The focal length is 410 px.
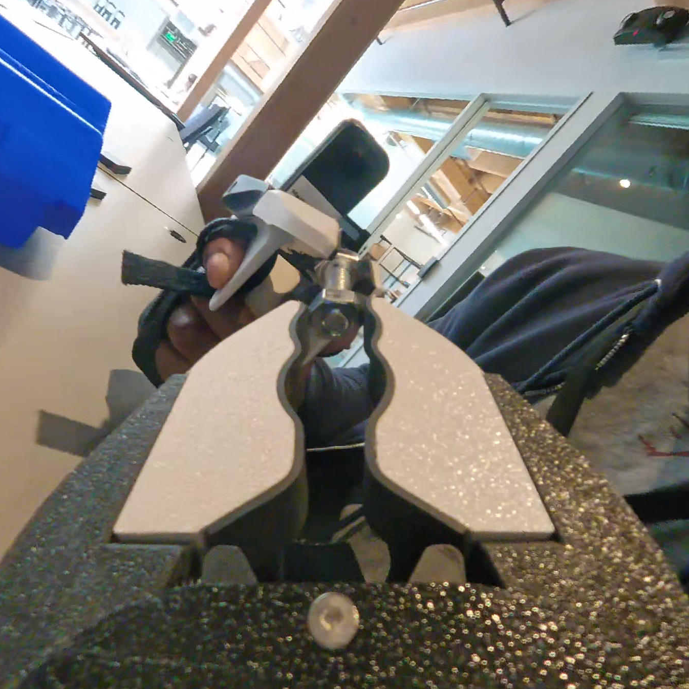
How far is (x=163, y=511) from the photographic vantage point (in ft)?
0.21

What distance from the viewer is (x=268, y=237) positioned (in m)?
0.16

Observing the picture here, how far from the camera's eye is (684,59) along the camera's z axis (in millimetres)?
1954

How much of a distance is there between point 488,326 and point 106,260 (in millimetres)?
361

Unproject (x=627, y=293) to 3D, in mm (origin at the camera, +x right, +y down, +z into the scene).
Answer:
(220, -40, 325)

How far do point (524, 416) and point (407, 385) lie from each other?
0.02 meters

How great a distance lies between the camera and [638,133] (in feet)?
7.08

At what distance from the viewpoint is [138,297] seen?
0.36 metres

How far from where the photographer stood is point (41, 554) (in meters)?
0.06

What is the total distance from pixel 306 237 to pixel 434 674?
0.428 ft

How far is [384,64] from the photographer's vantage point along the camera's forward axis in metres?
4.61

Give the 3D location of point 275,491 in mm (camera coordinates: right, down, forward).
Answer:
(-11, 24, 68)

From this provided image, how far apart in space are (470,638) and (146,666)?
3.6 centimetres

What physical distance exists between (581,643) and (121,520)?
0.210 ft

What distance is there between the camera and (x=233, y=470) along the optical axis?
71 millimetres

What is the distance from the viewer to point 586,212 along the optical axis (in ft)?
6.81

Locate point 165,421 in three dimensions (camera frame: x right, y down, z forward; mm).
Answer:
(-35, 15, 80)

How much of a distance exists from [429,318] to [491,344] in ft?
6.73
